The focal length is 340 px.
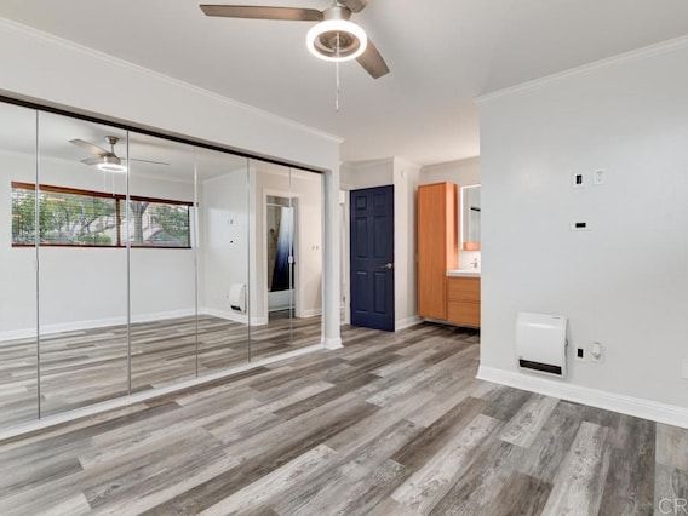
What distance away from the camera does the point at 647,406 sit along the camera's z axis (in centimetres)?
250

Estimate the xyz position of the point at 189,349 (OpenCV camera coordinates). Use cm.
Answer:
(-145, 86, 323)

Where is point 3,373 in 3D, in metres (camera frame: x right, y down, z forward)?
(-2.35, 0.80, 2.38)

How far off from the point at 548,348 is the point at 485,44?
238cm

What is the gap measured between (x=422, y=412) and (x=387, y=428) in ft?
1.23

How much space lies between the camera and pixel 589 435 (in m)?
2.28

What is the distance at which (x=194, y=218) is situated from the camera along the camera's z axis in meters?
3.23

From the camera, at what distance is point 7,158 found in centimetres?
233

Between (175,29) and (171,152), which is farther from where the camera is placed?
(171,152)

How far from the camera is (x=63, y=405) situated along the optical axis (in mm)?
2531

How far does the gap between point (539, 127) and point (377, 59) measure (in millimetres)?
1762

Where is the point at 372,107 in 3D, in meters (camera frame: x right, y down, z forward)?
(0.28, -1.51, 3.43)

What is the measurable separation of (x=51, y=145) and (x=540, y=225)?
3852mm

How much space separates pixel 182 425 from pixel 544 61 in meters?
3.82

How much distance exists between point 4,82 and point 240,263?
6.89ft

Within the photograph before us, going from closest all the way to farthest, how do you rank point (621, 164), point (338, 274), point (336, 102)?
point (621, 164) < point (336, 102) < point (338, 274)

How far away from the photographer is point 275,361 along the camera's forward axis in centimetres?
384

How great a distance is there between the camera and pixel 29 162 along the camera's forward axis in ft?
7.83

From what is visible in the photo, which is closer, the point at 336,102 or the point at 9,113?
the point at 9,113

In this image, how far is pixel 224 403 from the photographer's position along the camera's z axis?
9.10ft

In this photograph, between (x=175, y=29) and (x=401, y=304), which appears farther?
(x=401, y=304)

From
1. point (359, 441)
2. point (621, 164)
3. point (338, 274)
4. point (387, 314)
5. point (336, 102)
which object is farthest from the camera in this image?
point (387, 314)

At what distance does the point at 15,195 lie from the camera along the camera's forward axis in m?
2.38
